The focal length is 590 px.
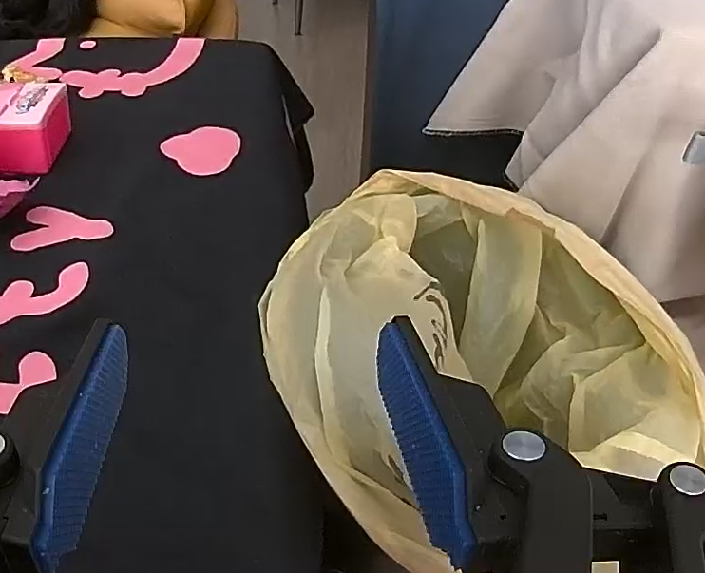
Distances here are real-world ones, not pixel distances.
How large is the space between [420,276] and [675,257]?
0.196m

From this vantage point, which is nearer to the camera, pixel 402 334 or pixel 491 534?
pixel 491 534

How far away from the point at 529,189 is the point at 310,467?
24.2 cm

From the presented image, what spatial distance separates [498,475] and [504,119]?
52.7cm

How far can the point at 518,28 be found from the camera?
0.503 meters

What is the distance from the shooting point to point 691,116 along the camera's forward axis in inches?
11.91

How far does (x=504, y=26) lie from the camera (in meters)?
0.511

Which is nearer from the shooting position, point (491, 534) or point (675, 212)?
point (491, 534)

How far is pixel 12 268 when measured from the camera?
12.33 inches

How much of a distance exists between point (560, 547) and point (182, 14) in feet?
2.285

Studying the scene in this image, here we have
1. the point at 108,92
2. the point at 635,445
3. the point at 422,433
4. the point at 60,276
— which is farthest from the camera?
the point at 108,92

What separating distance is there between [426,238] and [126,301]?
0.188 m

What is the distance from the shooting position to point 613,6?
341 mm

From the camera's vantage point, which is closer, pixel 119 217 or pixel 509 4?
pixel 119 217

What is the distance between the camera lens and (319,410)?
0.250 meters

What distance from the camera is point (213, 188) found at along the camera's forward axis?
1.312 ft

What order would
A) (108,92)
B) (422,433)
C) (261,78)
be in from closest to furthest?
(422,433)
(108,92)
(261,78)

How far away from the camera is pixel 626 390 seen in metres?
0.268

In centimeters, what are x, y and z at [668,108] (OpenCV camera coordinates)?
(19.3, -9.5, 30.3)

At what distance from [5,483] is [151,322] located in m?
0.238

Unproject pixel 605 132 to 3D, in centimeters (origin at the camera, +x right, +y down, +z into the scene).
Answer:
(15.9, -8.7, 33.0)

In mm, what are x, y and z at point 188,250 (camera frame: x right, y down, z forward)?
(-99, -21, 347)

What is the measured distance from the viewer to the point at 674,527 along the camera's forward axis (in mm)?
68
